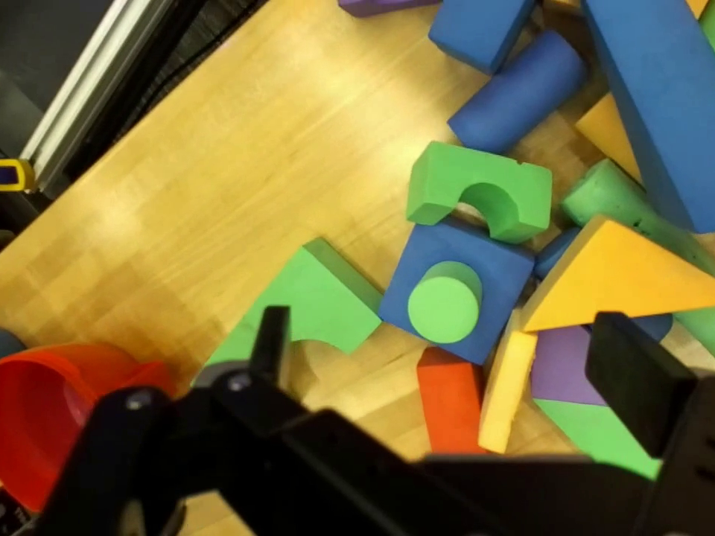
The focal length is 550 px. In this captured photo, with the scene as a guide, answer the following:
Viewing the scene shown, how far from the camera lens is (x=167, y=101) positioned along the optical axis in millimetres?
412

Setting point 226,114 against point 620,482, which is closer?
point 620,482

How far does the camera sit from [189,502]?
0.497 m

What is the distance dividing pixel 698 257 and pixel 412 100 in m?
0.193

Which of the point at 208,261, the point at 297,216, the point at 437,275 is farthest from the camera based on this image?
the point at 208,261

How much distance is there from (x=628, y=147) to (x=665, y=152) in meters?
0.063

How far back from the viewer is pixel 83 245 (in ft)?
1.524

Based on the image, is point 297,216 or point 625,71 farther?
point 297,216

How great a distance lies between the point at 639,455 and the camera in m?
0.338

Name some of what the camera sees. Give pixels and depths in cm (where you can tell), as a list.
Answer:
- small green arch block (435, 178): 30.4 cm
- blue square block (401, 298)
- green cylinder (444, 305): 30.1 cm

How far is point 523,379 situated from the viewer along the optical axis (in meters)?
0.308

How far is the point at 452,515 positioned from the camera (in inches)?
2.82

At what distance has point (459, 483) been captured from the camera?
0.086 meters

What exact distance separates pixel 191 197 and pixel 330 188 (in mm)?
115

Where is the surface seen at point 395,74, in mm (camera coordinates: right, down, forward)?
(25, -129, 363)

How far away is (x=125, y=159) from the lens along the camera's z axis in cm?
43.3

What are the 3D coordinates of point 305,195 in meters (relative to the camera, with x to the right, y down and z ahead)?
(-0.038, -0.053, 0.399)

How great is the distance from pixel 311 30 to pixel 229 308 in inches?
8.58
